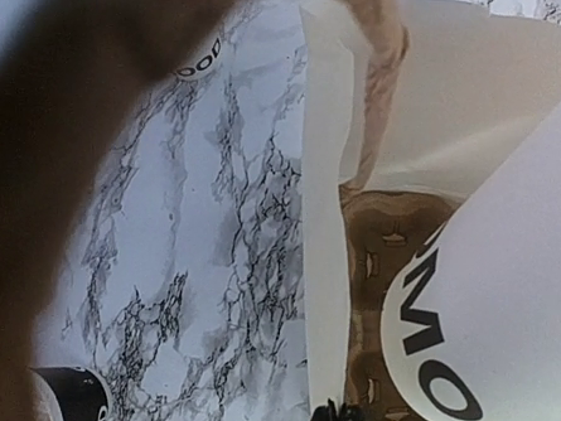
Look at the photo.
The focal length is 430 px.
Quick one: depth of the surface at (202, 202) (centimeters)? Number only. 40.1
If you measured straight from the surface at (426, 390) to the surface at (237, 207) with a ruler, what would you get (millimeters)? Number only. 309
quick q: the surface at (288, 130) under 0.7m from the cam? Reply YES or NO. YES.
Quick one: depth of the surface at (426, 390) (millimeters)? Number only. 97
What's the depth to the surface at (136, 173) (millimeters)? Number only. 421
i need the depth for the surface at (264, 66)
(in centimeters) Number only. 41.7
